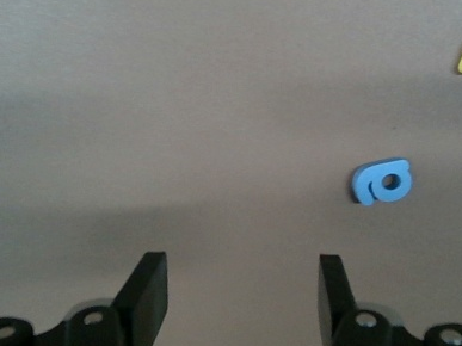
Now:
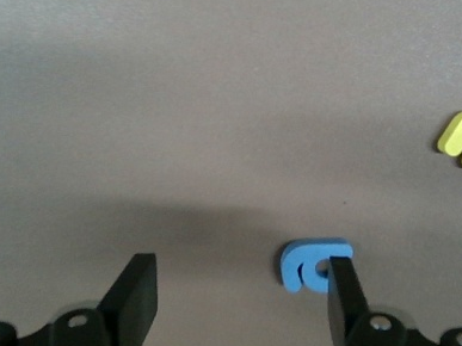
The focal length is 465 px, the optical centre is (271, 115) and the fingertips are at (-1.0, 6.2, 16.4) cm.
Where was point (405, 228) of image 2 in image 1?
[445, 139]
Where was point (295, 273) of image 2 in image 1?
[367, 191]
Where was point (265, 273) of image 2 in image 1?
[341, 197]
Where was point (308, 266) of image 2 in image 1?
[376, 182]
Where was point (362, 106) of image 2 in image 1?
[394, 49]
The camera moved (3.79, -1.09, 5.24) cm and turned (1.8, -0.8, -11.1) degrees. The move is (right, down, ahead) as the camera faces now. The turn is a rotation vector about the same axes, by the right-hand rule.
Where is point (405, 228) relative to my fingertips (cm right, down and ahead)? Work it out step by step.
In image 1: (445, 139)
Lens distortion: small
Corrected for the turn = (445, 139) rotated by (-1.8, 0.8, 11.1) degrees = (444, 188)
Shift in y = 188 − 228 = -40 px
Pixels from centre = 188 − 115 = 73 px
Depth = (focal length × move down − pixels from centre × move ahead) / shift = (465 × (-1.09) − 73 × 5.24) / (-40) = (-506.85 − 382.52) / (-40) = -889.37 / (-40) = 22.2 cm
Right of the camera = (x − centre x) × depth / focal length = (405 − 271) × 22.2 / 465 = 6.4 cm
Down from the camera = (y − centre y) × depth / focal length = (228 − 115) × 22.2 / 465 = 5.4 cm
From the fingertips = (right, down, depth) − fingertips = (6.4, 5.4, 22.2) − (-1.0, 6.2, 16.4) = (7.4, -0.8, 5.8) cm
Between the fingers? no
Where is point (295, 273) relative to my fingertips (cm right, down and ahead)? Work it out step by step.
In image 1: (367, 191)
Lens distortion: small
Corrected for the turn = (367, 191) rotated by (-1.8, 0.8, 11.1) degrees = (356, 224)
Shift in x = 356 − 295 = 61 px
Pixels from centre = 356 − 271 = 85 px
Depth = (focal length × move right − pixels from centre × move ahead) / shift = (465 × 3.79 − 85 × 5.24) / 61 = (1762.35 − 445.4) / 61 = 1316.95 / 61 = 21.6 cm
Right of the camera = (x − centre x) × depth / focal length = (295 − 271) × 21.6 / 465 = 1.1 cm
Down from the camera = (y − centre y) × depth / focal length = (273 − 115) × 21.6 / 465 = 7.3 cm
From the fingertips = (right, down, depth) − fingertips = (1.1, 7.3, 21.6) − (-1.0, 6.2, 16.4) = (2.1, 1.1, 5.2) cm
Between the fingers? no
